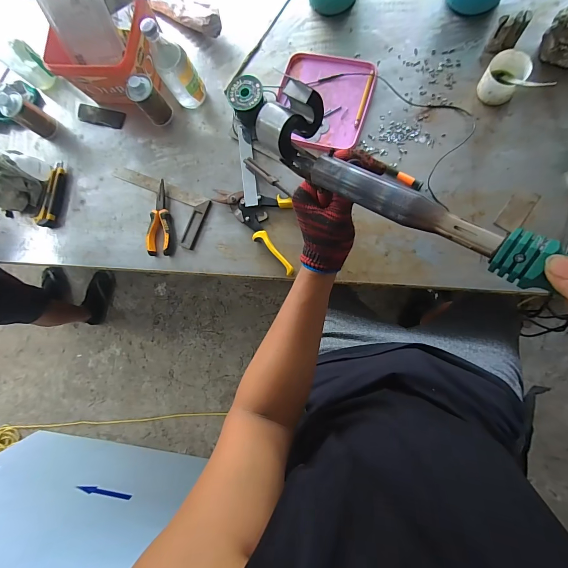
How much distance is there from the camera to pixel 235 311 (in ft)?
4.621

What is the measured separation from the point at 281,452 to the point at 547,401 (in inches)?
55.10

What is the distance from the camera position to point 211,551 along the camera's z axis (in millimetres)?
206

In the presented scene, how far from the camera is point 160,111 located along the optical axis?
2.199ft

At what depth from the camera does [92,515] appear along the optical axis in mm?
1470

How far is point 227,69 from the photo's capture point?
2.236 ft

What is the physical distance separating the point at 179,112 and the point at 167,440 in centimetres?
134.0

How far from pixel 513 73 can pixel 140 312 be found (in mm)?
1533

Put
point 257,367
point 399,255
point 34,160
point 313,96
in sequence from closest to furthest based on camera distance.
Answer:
1. point 313,96
2. point 257,367
3. point 399,255
4. point 34,160

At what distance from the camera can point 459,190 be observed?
0.571 m

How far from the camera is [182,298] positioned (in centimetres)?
144.5

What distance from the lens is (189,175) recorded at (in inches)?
26.36

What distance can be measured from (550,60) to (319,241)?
1.935 feet

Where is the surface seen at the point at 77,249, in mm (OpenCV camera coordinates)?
(-470, -79, 704)

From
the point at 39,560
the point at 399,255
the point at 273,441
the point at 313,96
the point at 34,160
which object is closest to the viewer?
the point at 313,96

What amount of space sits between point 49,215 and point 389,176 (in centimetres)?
74.3

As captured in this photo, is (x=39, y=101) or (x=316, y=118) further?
(x=39, y=101)

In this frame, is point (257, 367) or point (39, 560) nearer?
point (257, 367)

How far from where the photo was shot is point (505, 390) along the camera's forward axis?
0.520 metres

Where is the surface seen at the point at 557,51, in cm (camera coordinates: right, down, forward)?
(47.6, -40.5, 53.9)

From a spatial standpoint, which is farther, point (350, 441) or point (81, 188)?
point (81, 188)

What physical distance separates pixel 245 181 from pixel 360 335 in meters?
0.376

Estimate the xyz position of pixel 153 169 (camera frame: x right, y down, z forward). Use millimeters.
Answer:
(-288, -253, 683)
